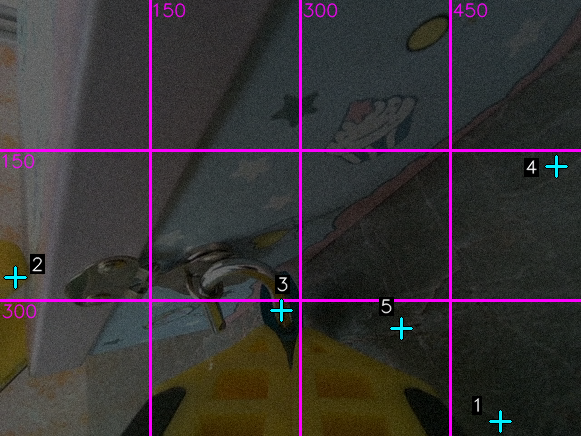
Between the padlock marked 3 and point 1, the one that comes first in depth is point 1.
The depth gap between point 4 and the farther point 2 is 5.0 centimetres.
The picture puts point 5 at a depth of 9.2 centimetres.
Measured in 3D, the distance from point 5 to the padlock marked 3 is 3.2 centimetres.
